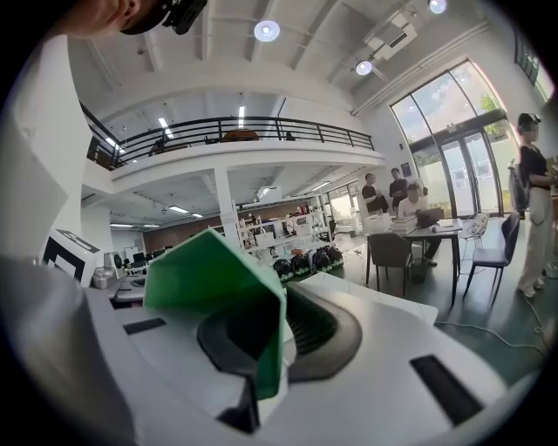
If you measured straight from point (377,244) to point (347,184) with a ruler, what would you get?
540.3 cm
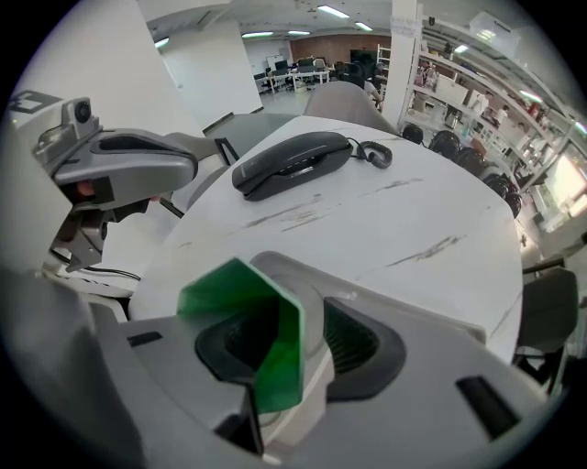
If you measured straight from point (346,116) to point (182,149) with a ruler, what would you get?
76.0 cm
